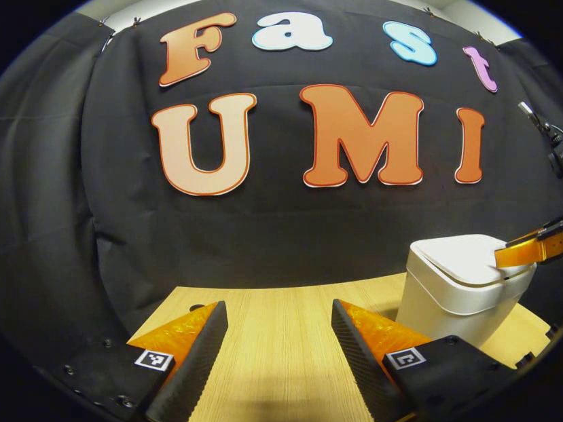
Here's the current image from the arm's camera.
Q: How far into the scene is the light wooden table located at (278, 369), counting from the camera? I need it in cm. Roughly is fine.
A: 35 centimeters
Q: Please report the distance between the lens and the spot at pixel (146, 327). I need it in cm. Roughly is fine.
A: 47 centimeters
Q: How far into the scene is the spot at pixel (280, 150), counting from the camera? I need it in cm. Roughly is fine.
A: 53 centimeters
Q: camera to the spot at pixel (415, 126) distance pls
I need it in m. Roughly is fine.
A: 0.51 meters
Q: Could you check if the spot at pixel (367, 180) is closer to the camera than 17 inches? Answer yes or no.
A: No
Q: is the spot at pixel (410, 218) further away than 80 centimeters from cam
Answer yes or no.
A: No
